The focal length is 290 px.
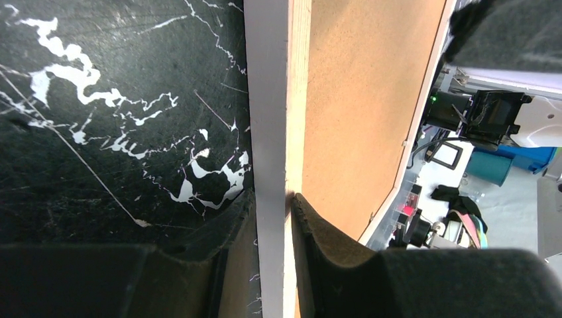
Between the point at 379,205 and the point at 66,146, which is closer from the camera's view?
the point at 66,146

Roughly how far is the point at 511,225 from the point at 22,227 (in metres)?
2.897

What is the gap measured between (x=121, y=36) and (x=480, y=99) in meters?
0.541

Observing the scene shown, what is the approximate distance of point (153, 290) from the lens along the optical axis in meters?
0.037

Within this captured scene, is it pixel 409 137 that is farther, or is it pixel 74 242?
pixel 409 137

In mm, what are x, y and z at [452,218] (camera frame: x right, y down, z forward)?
(1320, 425, 2112)

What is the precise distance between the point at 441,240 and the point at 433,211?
3.844ft

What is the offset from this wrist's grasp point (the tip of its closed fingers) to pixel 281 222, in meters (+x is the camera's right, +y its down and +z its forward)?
(0.005, 0.015, 0.006)

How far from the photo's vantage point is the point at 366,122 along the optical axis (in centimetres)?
25.2

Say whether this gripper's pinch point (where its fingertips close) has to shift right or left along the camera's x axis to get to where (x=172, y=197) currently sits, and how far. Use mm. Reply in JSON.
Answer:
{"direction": "left", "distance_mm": 37}

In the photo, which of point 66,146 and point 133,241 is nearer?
point 66,146

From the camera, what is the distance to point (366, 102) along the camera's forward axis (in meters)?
0.235

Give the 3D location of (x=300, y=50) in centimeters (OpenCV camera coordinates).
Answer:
(1.0, -4.4, 11.3)

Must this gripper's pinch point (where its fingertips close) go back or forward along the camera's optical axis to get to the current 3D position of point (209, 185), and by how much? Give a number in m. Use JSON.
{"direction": "back", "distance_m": 0.026}

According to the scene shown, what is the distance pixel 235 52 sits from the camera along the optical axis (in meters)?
0.109

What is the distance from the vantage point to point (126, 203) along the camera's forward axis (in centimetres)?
9.4

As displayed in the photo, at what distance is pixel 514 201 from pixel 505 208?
88mm

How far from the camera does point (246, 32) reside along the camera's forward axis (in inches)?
4.25

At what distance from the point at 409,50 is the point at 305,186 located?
0.664 ft

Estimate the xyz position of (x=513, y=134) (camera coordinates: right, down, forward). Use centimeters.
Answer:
(35.1, -4.0, 41.6)

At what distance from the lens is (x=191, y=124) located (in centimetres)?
10.4

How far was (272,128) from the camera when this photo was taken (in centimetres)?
12.6

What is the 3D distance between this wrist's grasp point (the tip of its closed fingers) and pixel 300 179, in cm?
1.8

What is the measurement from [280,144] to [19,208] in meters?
0.090

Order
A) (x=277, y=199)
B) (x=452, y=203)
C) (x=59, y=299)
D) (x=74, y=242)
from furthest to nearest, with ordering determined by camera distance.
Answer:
(x=452, y=203), (x=277, y=199), (x=74, y=242), (x=59, y=299)

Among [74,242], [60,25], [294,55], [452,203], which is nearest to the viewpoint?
[60,25]

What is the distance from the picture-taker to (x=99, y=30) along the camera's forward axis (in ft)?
0.231
